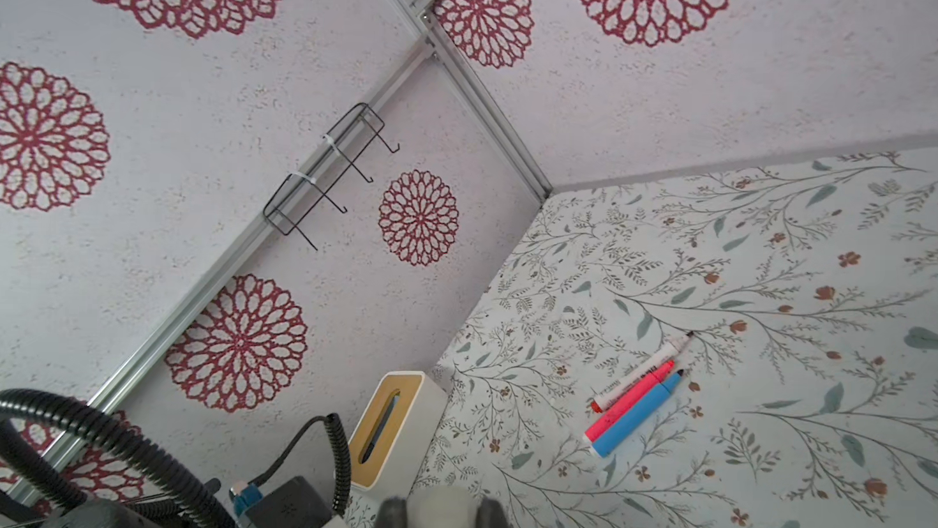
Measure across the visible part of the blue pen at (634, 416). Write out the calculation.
Physical size ≈ 11.8 cm
Edge pixels: (596, 452), (683, 372)
Size in the image = sqrt((683 - 596)^2 + (452 - 372)^2) = 118 px
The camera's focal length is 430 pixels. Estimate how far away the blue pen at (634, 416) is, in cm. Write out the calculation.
Distance = focal length * physical size / size in the image = 430 * 11.8 / 118 = 43.0 cm
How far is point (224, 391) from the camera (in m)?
0.680
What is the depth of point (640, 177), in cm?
71.4
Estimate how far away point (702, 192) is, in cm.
58.8
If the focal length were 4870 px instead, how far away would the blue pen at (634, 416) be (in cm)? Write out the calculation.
Distance = focal length * physical size / size in the image = 4870 * 11.8 / 118 = 487.0 cm
